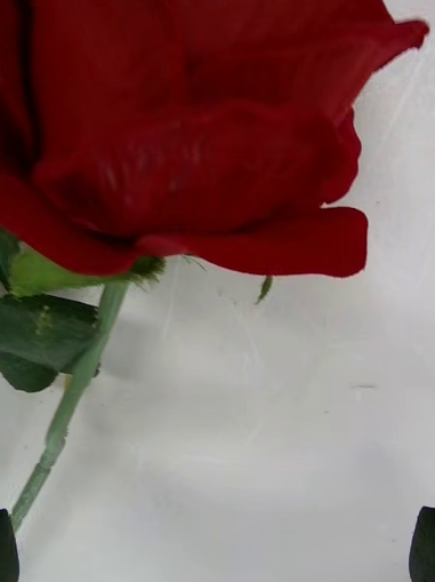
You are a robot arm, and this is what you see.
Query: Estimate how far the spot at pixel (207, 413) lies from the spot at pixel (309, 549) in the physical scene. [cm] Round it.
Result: Close to 8 cm.
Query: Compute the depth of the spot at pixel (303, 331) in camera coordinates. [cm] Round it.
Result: Its depth is about 15 cm.
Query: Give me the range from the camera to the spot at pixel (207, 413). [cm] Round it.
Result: The spot at pixel (207, 413) sits about 16 cm away.
